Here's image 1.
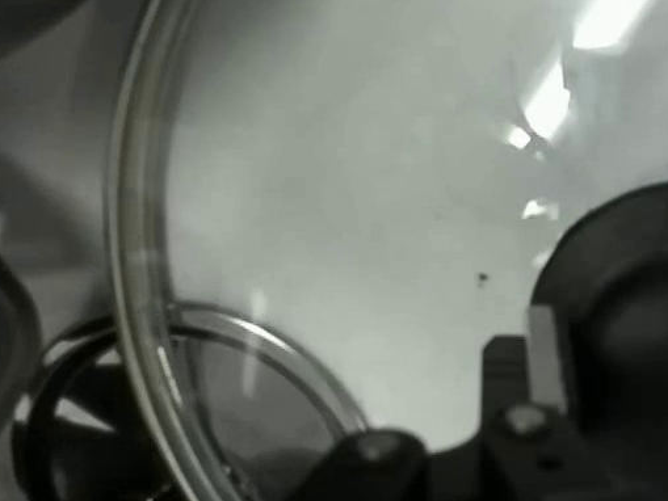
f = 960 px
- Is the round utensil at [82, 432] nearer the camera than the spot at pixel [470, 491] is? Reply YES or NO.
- NO.
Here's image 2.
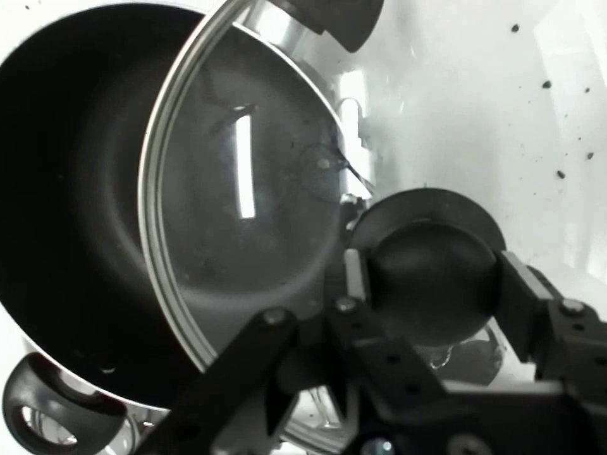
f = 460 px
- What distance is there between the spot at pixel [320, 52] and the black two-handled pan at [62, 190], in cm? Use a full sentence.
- The vector from the spot at pixel [320, 52] to the black two-handled pan at [62, 190] has a length of 22.6 centimeters.
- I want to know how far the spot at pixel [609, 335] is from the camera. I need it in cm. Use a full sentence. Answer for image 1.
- The spot at pixel [609, 335] appears at a camera distance of 15.2 centimeters.
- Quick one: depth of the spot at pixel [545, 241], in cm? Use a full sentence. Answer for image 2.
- The camera sees the spot at pixel [545, 241] at a depth of 33.3 centimeters.
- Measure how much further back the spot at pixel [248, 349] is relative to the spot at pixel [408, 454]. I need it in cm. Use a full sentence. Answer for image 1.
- Measured from the camera, the spot at pixel [248, 349] sits behind the spot at pixel [408, 454] by 11.8 centimeters.
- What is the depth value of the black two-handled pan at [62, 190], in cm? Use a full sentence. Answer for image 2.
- The range from the camera to the black two-handled pan at [62, 190] is 37.9 centimeters.
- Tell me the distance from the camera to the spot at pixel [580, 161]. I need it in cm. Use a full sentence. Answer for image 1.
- The z-distance from the camera to the spot at pixel [580, 161] is 19.7 centimeters.
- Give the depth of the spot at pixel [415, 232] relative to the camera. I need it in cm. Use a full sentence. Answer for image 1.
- The camera is separated from the spot at pixel [415, 232] by 21.3 centimeters.
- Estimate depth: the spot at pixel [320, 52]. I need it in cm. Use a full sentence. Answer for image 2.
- Measured from the camera, the spot at pixel [320, 52] is 32.8 centimeters away.
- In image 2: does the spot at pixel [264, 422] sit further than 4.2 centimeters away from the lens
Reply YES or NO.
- YES.
